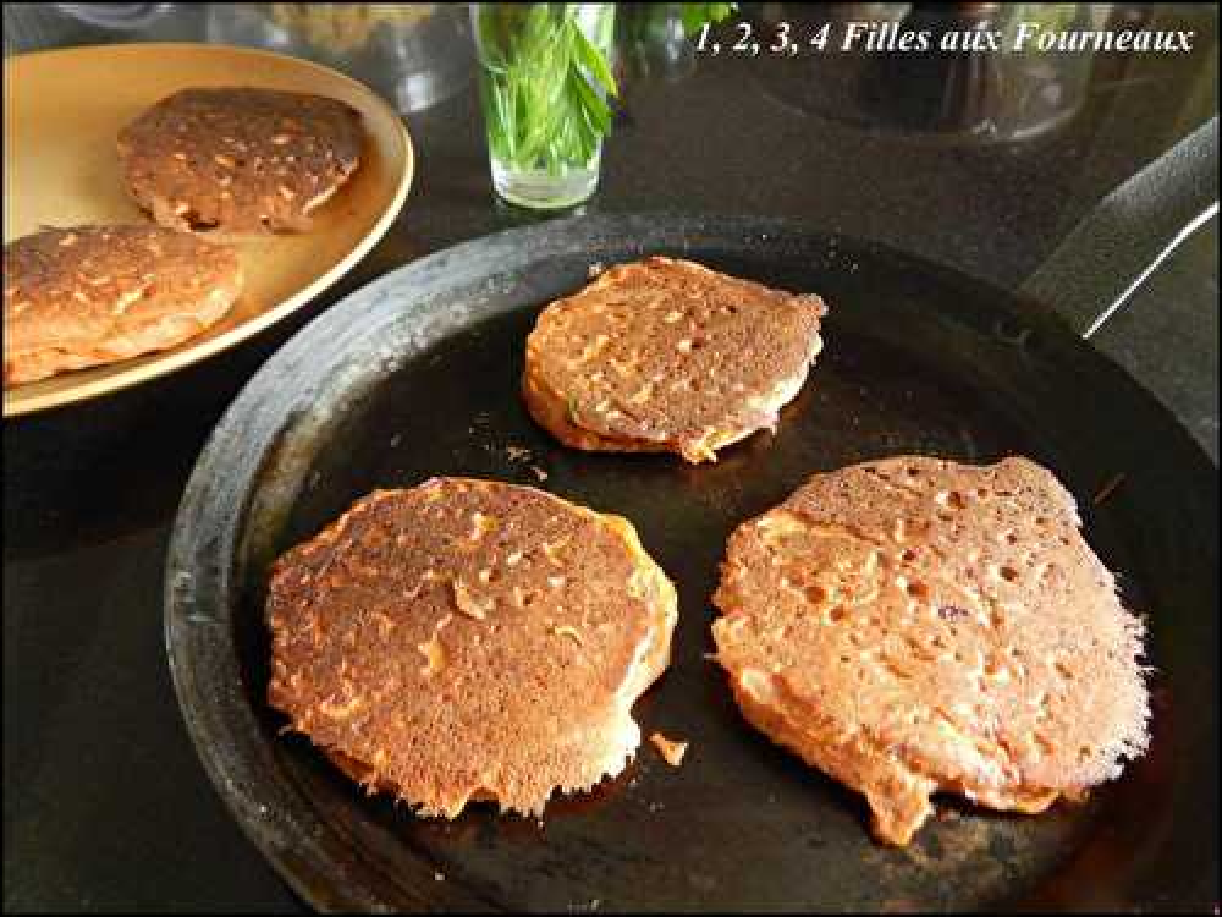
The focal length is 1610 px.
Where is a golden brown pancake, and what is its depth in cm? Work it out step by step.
Position in the image: (934, 639)
Edges: (724, 566), (1145, 712)
Span in pixels = √((1145 - 724)² + (712 - 566)²) = 446 px
Physical span ≈ 11.1 cm
Depth = focal length × physical span / span in pixels = 1610 × 11.1 / 446 = 40.1 cm
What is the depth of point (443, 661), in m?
0.395
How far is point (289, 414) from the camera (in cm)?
45.2
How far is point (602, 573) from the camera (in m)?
0.411
